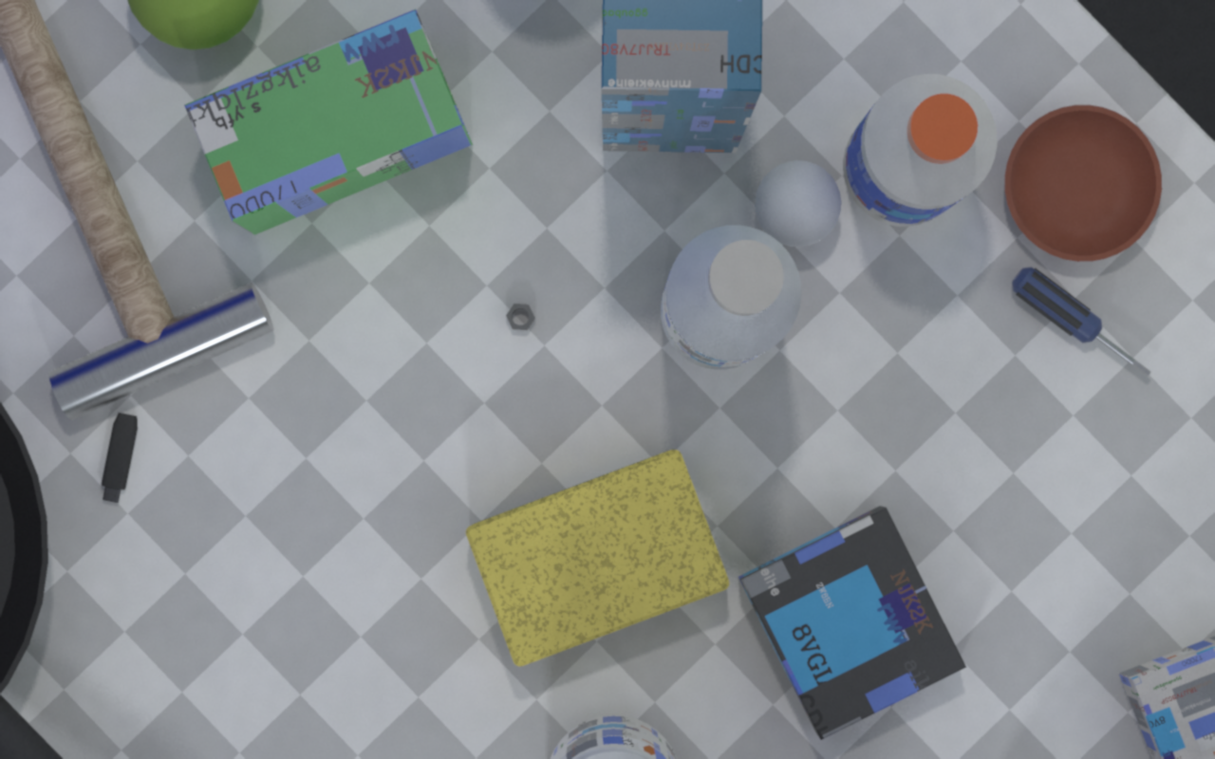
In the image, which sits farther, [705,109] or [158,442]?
[158,442]

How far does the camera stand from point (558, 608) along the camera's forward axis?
1.124 m

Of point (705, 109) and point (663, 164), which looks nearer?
point (705, 109)

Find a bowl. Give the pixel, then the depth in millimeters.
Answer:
[1083,183], 1163 millimeters

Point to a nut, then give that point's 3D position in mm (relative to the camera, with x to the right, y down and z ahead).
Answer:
(527,309), at (-40, -35, 1159)

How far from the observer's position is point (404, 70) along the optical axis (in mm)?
1098

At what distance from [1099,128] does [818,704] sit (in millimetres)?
321

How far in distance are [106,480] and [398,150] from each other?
9.01 inches

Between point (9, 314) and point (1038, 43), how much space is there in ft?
1.770

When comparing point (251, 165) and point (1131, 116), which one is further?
point (1131, 116)

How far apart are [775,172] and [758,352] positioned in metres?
0.144

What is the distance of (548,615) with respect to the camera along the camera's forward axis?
3.686 ft

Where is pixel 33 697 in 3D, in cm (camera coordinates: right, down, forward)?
(-28.9, 16.0, 116.1)

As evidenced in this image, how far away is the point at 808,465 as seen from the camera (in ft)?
3.817

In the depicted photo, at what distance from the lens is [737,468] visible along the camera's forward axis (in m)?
1.163

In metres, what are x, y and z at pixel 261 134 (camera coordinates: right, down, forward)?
(-0.165, -0.117, 1.098)

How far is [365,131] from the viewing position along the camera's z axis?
1.097 metres

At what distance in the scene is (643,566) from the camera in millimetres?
1124

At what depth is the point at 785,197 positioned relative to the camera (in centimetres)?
112.6
